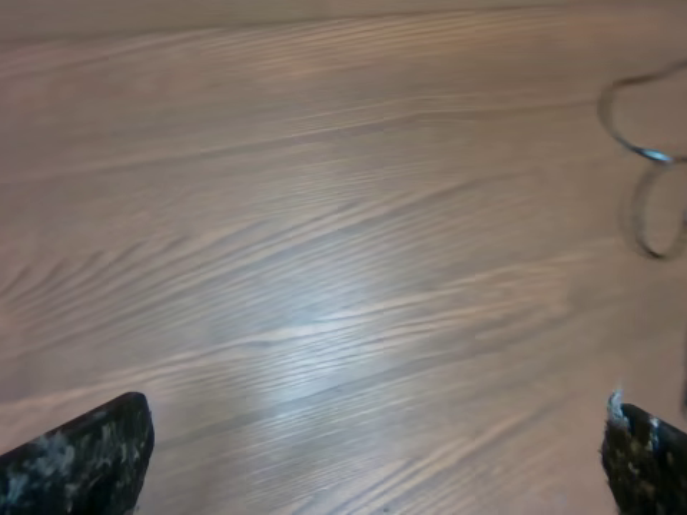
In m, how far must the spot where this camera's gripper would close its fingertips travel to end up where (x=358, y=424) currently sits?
0.399

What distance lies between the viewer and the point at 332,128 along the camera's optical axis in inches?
22.15

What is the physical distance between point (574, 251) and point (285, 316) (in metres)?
0.371

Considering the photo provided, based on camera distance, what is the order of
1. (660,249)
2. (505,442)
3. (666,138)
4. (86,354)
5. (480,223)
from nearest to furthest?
(86,354)
(505,442)
(480,223)
(660,249)
(666,138)

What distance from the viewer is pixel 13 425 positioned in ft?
1.401

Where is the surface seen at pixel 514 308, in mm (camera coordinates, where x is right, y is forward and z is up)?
(203, 534, -60)

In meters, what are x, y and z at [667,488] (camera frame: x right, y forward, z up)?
(0.054, 0.072, -0.038)

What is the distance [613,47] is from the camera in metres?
0.686

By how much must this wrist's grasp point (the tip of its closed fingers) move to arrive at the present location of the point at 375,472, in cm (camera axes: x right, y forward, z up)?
(2.5, 36.6, -18.1)

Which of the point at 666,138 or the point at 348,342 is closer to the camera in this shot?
the point at 348,342

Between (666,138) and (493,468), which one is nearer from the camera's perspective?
(493,468)

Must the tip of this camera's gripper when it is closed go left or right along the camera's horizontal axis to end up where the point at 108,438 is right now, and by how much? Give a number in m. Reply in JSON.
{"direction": "left", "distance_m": 0.048}

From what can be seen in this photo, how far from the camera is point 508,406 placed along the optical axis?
1.640 feet

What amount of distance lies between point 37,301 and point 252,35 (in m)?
0.379

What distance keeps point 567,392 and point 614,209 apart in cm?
26.1

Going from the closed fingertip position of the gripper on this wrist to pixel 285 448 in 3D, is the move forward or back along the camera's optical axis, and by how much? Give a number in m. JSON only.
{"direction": "forward", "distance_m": 0.359}

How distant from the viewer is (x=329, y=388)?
47.6 centimetres

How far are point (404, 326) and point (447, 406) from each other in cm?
9.7

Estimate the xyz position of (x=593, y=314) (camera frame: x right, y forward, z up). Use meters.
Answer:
(0.310, 0.549, -0.070)

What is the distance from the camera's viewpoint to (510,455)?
485 mm

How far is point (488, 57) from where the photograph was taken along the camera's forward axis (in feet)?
2.087

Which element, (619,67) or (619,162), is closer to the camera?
(619,162)

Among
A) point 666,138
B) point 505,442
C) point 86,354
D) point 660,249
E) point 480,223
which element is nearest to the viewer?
point 86,354

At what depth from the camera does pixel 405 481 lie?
0.462 metres

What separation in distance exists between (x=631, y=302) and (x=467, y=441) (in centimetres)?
28.7

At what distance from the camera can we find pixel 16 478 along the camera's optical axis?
66 mm

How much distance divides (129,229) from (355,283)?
238mm
